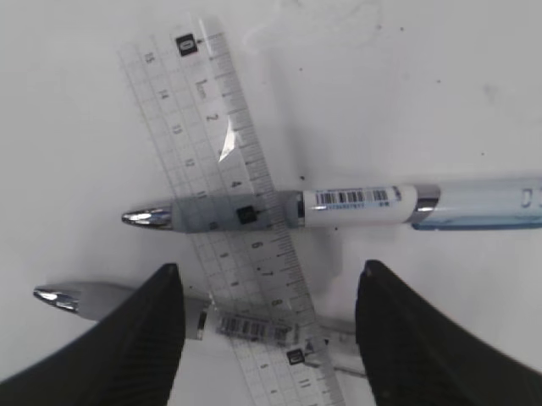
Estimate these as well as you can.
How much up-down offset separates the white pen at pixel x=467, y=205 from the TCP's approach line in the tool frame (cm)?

up 1.6 centimeters

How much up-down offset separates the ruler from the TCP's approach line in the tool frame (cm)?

up 5.5 centimeters

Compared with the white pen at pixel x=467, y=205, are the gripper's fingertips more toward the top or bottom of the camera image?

bottom

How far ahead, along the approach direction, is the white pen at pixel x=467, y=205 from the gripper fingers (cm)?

around 1.1 centimeters

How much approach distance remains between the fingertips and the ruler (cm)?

around 1.8 centimeters

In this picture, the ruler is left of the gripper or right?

left

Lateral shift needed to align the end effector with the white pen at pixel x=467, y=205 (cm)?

right 6.0 centimeters

